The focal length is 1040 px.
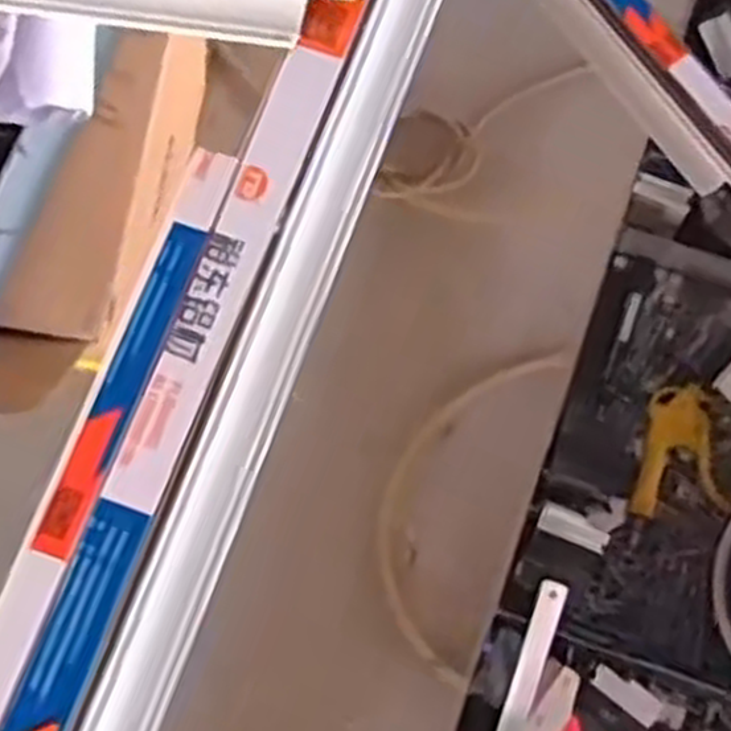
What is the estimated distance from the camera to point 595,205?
4.748ft

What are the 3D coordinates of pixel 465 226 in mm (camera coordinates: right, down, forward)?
(146, -201, 1484)

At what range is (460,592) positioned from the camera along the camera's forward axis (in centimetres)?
135.9

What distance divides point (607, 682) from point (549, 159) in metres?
0.81

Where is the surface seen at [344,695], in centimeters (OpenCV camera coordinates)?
(-2.5, 44.0, 142.7)

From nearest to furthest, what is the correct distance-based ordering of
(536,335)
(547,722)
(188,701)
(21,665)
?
(21,665) → (547,722) → (188,701) → (536,335)

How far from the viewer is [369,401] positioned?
1.53 m

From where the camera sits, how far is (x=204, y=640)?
1.41 metres

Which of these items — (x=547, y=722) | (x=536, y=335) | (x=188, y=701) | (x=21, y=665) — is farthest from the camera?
(x=536, y=335)

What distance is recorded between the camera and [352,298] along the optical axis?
151.1 cm

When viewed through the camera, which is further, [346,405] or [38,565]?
[346,405]

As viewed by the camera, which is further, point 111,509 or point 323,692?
point 323,692

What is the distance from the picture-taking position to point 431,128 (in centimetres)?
150.8

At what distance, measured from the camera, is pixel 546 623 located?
2.714 ft

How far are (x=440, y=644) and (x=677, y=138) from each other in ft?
2.41

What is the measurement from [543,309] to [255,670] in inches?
24.80

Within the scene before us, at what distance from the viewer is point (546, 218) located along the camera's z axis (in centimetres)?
146.9

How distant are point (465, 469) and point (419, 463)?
0.208 feet

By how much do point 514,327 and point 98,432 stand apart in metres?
1.09

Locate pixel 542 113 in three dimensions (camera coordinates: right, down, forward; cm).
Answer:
(24.9, -35.5, 142.7)

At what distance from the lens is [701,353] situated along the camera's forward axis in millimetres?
890

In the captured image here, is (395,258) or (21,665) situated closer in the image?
(21,665)

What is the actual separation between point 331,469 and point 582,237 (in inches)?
19.36
